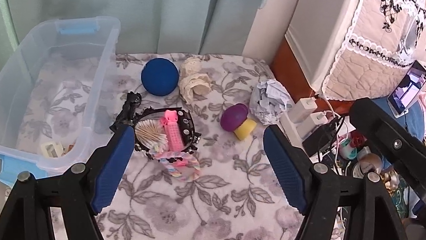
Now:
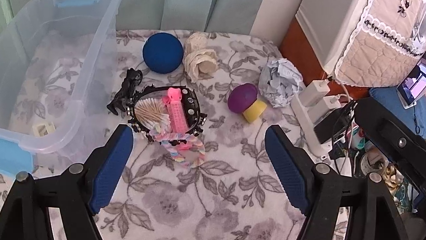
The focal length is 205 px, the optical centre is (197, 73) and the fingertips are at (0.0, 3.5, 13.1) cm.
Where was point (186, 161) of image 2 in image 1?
[183, 176]
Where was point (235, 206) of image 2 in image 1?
[228, 216]
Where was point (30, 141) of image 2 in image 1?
[46, 162]
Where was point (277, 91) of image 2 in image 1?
[266, 110]
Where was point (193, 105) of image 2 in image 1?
[188, 125]
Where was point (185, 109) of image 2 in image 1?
[181, 129]
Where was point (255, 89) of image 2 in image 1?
[246, 109]
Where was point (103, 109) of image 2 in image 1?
[106, 130]
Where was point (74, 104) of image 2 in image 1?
[84, 130]
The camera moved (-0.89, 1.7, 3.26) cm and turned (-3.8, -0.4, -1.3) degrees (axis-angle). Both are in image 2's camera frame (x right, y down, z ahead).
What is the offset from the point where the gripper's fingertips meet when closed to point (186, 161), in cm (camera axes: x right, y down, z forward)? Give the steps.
Match in image 1: (183, 176)
Lens distortion: too large to triangulate
Depth: about 29.0 cm
Right of the camera: about -1.6 cm
Down from the camera: about 13.3 cm
Offset = (right, down, depth) - fingertips = (-1.6, 13.3, 29.0) - (0.0, 3.5, 13.1) = (-1.6, 9.8, 15.9) cm
If I closed now, would that point be between the fingertips? no
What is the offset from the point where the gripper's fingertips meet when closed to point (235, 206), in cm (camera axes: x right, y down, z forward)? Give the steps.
Match in image 1: (228, 216)
Lens distortion: too large to triangulate
Depth: about 25.2 cm
Right of the camera: about 5.6 cm
Down from the camera: about 19.6 cm
Offset = (right, down, depth) - fingertips = (5.6, 19.6, 25.2) - (0.0, 3.5, 13.1) = (5.6, 16.1, 12.1) cm
If I closed now, would that point be between the fingertips? no
